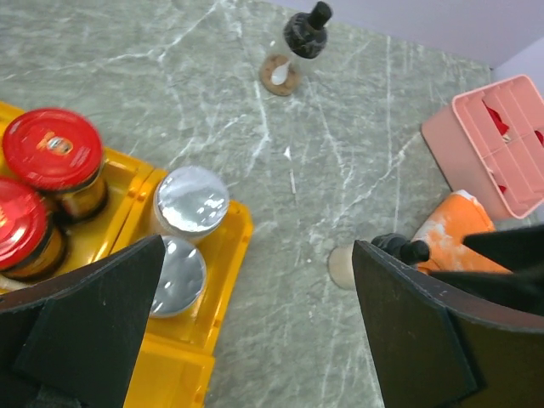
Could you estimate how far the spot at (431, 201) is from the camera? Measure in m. 0.597 metres
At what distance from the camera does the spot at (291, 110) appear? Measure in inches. 20.8 inches
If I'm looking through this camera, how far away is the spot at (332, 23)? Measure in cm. 62.6 centimetres
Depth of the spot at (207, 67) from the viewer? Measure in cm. 48.8 centimetres
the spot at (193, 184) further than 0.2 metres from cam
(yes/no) yes
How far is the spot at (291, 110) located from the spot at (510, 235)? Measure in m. 0.339 metres
